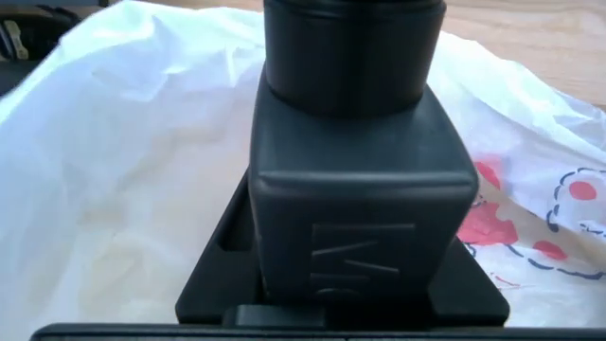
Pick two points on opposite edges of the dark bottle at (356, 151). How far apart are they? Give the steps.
Actual size ≈ 3.7 cm
Edge pixels: (251, 151), (465, 151)
Size in the image = 465 − 251 = 214 px
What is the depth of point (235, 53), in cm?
12.8
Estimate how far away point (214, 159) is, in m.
0.167
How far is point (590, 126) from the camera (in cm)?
16.0
